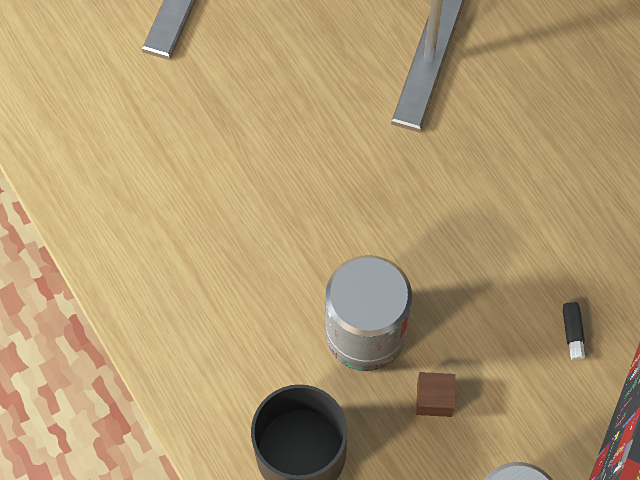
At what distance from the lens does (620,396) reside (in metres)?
1.149

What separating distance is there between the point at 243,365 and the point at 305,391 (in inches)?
3.90

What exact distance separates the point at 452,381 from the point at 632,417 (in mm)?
186

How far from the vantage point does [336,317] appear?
1074 mm

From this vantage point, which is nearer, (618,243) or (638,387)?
(638,387)

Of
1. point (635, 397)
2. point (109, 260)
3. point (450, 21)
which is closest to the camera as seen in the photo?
point (635, 397)

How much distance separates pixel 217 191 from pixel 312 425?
252 millimetres

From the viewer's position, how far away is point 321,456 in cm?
113.3

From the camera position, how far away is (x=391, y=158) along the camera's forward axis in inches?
49.27

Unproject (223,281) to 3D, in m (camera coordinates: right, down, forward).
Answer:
(-0.091, 0.039, 1.203)

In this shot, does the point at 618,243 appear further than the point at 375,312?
Yes

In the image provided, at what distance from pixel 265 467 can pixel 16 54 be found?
1.708ft

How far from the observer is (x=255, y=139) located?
4.136ft

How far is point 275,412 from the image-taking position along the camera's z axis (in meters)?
1.129

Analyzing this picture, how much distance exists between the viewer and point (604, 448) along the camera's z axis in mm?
1105

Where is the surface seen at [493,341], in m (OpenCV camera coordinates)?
(0.161, 0.094, 1.178)

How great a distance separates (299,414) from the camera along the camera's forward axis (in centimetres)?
114.8

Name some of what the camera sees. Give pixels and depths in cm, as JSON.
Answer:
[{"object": "plug", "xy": [574, 329], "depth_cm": 116.8}, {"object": "block", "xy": [435, 394], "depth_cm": 112.8}]
